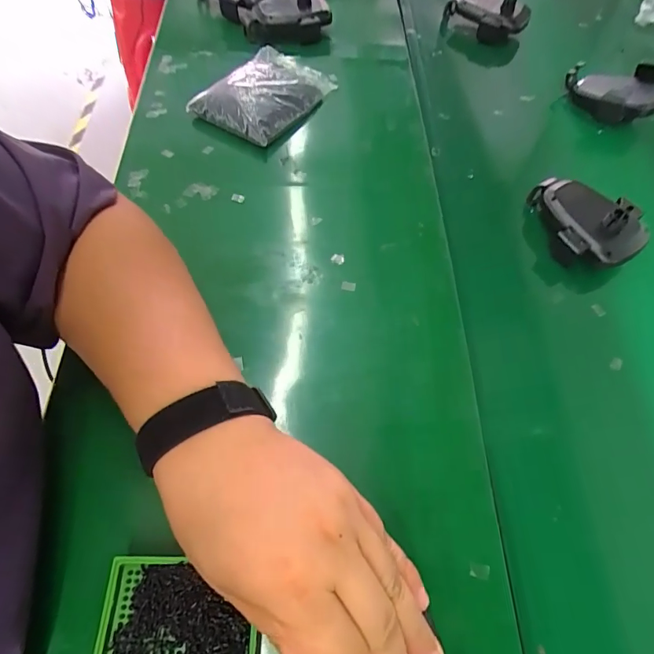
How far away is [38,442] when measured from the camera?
27.8cm

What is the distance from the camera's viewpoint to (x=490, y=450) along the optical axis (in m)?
0.538

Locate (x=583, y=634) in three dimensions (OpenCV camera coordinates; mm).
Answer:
(283, 339, 484)

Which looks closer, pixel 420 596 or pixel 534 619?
pixel 420 596

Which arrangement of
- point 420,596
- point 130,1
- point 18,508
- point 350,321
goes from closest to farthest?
1. point 420,596
2. point 18,508
3. point 350,321
4. point 130,1

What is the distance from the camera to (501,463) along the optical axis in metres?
0.533

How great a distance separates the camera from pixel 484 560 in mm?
301

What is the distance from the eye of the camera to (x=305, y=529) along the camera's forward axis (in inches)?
7.57

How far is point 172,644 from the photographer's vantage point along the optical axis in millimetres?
258

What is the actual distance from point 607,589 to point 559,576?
0.154ft

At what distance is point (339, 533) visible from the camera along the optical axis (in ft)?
0.651

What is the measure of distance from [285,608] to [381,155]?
0.446 metres

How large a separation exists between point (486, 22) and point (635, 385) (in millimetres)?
524

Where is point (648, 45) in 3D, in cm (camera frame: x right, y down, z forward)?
(51.6, -45.3, 70.6)

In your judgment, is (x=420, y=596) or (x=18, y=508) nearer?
(x=420, y=596)

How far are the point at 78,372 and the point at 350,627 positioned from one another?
0.241 m

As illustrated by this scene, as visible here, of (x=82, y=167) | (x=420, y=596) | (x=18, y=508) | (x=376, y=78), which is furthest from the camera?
(x=376, y=78)

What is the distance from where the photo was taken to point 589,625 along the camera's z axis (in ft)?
1.593

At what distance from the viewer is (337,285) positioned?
1.325 feet

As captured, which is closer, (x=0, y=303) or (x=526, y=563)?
(x=0, y=303)

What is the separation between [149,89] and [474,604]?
591mm

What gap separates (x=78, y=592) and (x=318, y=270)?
0.298 meters

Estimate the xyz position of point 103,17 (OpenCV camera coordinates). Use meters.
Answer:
(-0.525, -0.726, 1.031)
